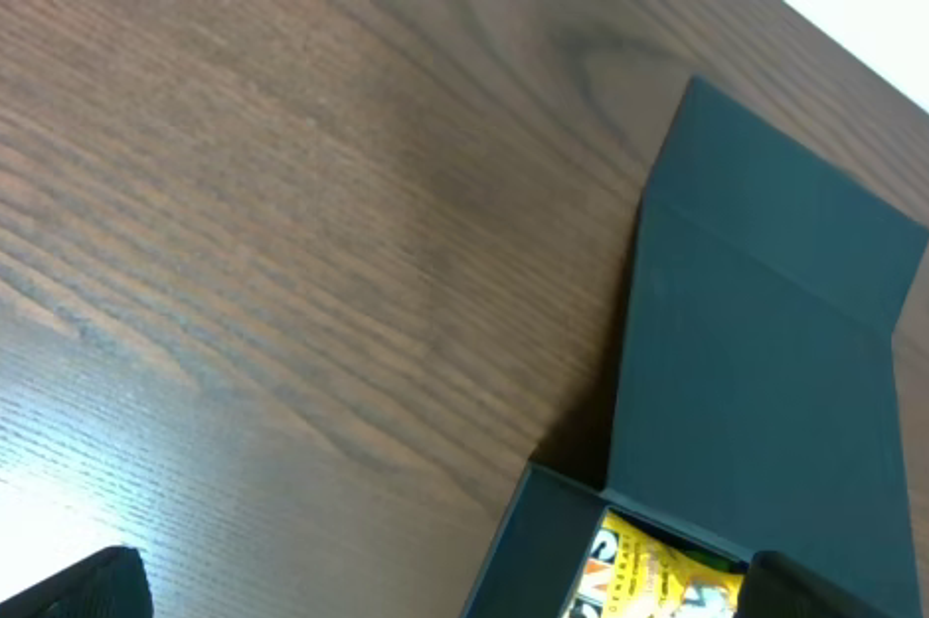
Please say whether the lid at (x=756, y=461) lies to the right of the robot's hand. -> Yes.
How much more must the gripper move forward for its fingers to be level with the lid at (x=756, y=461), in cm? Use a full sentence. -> In the pointing direction, the distance still to close between the jaws and the lid at (x=756, y=461) is 19.1 cm.
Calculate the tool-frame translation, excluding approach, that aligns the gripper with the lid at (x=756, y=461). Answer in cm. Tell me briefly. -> Move the gripper 15.8 cm right and 11.4 cm down.
